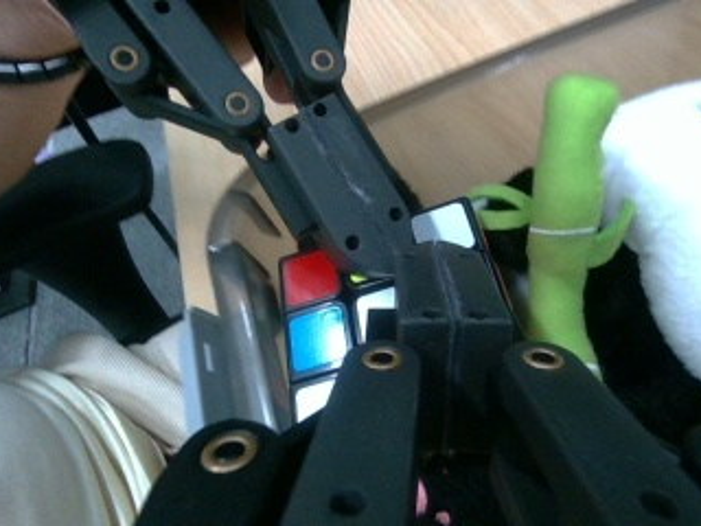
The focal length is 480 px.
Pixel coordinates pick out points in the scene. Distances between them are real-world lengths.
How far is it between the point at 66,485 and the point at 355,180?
0.987ft

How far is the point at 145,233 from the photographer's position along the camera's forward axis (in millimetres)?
1355

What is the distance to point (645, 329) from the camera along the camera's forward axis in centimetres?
12.7

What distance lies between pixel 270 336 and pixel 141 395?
27.6 centimetres

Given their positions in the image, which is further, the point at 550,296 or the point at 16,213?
the point at 16,213

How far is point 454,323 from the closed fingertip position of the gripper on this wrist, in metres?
0.040

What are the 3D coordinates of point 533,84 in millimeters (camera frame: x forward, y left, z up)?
(335, -133, 129)

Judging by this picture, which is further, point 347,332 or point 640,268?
point 640,268

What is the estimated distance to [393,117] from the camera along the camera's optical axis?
35.3 cm

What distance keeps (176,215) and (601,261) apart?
0.304 metres

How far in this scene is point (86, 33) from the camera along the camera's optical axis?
10.0cm

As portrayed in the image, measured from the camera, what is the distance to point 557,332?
0.120 metres

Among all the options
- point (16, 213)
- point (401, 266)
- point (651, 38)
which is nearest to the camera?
point (401, 266)

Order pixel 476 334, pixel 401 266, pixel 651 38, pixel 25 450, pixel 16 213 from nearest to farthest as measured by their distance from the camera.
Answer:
pixel 476 334 < pixel 401 266 < pixel 25 450 < pixel 651 38 < pixel 16 213

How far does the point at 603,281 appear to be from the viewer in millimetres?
132

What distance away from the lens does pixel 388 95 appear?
0.371 meters

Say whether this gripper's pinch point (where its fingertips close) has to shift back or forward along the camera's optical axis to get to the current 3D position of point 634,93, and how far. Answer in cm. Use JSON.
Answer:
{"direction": "forward", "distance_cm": 19.4}

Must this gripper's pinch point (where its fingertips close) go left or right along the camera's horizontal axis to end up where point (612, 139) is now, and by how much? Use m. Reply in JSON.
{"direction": "right", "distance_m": 0.067}

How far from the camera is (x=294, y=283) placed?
0.415 feet

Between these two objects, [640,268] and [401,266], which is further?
[640,268]

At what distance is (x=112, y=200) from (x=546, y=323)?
378 millimetres

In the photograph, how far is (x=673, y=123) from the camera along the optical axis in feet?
0.460

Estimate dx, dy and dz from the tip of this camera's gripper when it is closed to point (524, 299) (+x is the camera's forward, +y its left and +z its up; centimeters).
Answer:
(2.0, -3.2, -0.2)

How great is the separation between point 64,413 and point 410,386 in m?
0.352

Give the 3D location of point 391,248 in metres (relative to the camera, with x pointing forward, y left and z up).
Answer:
(0.107, -0.009, 0.003)

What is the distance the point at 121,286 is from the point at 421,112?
13.88 inches

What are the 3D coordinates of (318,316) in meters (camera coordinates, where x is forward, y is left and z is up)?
(0.119, 0.008, -0.013)
